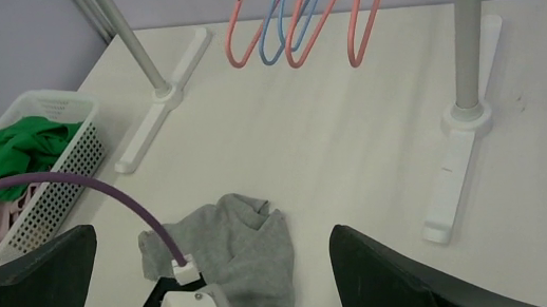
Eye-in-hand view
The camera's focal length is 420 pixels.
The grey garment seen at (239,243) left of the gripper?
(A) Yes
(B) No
(B)
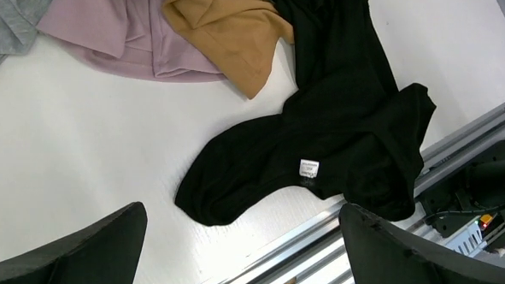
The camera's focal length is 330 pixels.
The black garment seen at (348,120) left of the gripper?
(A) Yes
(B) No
(B)
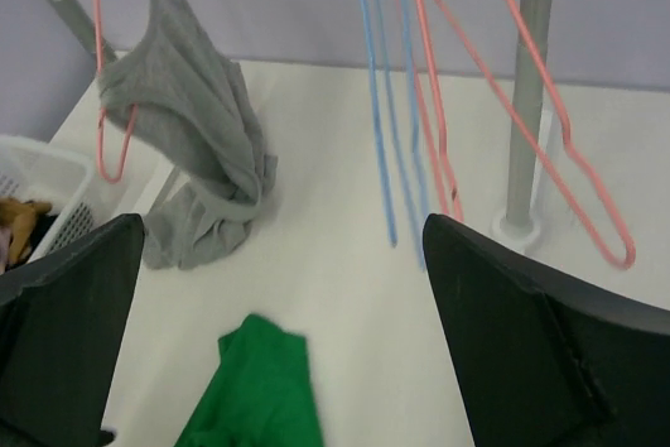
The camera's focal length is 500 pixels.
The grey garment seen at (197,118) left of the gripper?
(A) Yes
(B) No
(A)
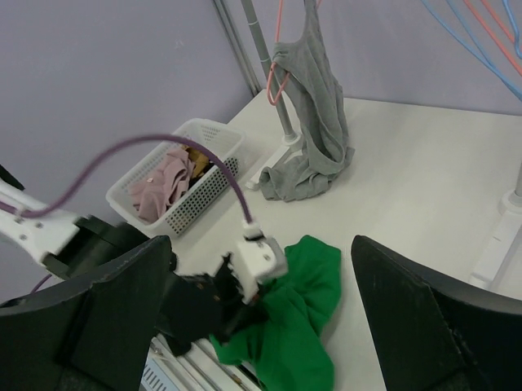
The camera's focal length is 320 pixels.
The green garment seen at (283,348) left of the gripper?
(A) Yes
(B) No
(B)
